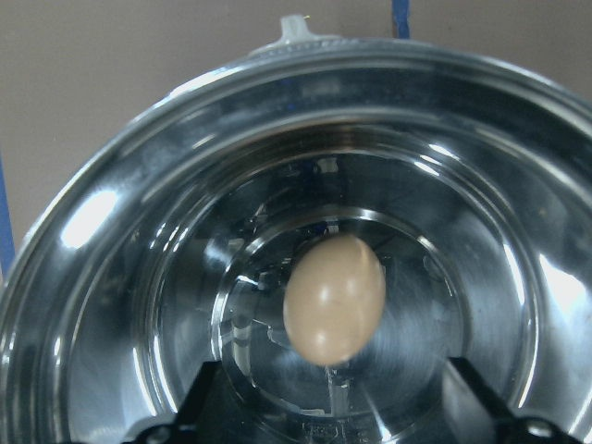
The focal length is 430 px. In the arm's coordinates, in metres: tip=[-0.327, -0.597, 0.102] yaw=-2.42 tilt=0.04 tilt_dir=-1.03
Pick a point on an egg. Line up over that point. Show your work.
Egg: pixel (336, 289)
Going straight down, the gripper lands at: (326, 344)
Error right in the picture ≈ 0.005 m
Error up in the picture ≈ 0.024 m
Picture right, in the arm's axes = (cos(yaw), sin(yaw)) = (cos(-2.42), sin(-2.42)) = (-0.751, -0.661)
Picture up, in the arm's axes = (-sin(yaw), cos(yaw)) = (0.661, -0.751)
Move = error right × picture right + error up × picture up = 0.005 × (-0.751, -0.661) + 0.024 × (0.661, -0.751) = (0.012, -0.021) m
Goal = tip + move = (-0.327, -0.597) + (0.012, -0.021) = (-0.315, -0.618) m
Length of the move = √(0.012² + (-0.021)²) = 0.024 m
Lined up to begin with (within 0.02 m)? 0.024 ≥ 0.02, so no
